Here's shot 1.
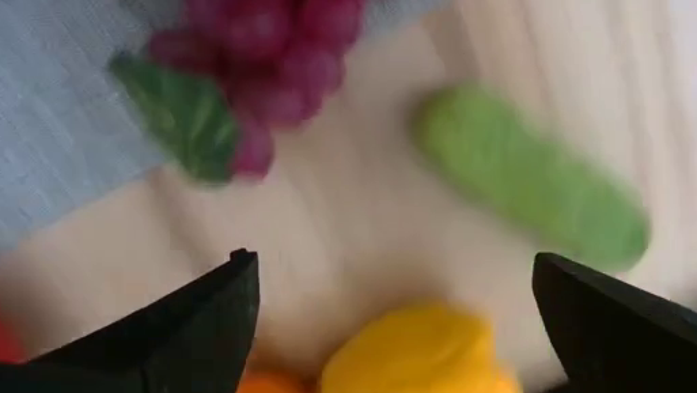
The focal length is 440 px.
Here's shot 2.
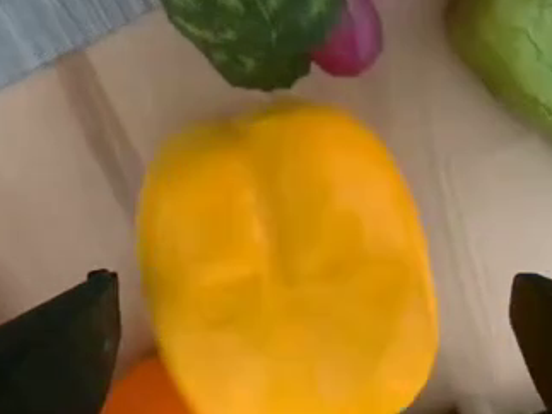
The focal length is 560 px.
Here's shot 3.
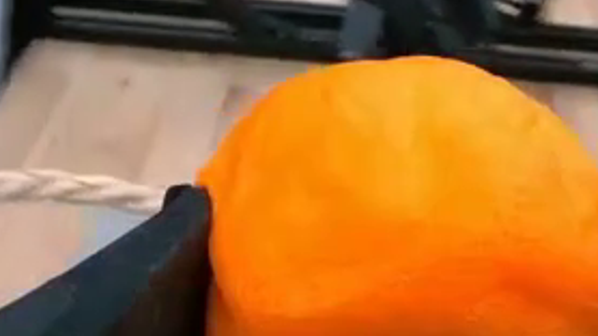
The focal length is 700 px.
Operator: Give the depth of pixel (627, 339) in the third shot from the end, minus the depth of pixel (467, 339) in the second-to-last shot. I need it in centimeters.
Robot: -13.1 centimeters.
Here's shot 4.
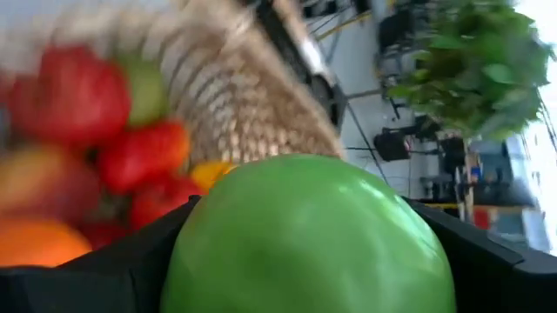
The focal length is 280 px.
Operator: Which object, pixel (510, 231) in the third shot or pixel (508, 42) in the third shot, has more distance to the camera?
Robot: Pixel (508, 42) in the third shot.
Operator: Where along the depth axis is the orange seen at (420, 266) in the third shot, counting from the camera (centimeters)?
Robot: Approx. 8.1 centimeters.
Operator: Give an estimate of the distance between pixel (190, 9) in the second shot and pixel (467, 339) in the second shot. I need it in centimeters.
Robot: Approx. 15.5 centimeters.
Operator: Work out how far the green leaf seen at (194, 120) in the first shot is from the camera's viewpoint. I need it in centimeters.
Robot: Approx. 13.5 centimeters.
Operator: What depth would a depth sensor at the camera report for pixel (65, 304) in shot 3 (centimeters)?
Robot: Approx. 7.1 centimeters.
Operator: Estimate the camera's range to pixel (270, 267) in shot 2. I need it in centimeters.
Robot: Approx. 11.5 centimeters.
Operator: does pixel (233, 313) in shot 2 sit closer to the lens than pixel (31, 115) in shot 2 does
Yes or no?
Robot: Yes.
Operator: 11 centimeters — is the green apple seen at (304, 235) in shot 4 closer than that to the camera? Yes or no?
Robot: Yes.
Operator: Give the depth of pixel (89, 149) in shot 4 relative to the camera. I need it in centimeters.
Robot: Approx. 23.1 centimeters.
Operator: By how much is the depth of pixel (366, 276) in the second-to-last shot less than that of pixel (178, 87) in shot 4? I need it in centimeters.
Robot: 28.1 centimeters.
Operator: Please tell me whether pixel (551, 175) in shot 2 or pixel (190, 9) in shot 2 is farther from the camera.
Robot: Pixel (551, 175) in shot 2.
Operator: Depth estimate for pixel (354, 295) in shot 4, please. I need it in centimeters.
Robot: Approx. 6.8 centimeters.
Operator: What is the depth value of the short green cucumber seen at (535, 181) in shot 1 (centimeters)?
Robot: Approx. 16.4 centimeters.
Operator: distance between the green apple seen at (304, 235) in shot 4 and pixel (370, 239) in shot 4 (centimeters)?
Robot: Approx. 1.7 centimeters.
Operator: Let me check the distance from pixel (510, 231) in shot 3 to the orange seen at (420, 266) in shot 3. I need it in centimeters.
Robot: Approx. 1.2 centimeters.
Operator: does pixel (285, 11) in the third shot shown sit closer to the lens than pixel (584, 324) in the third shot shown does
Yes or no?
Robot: No.
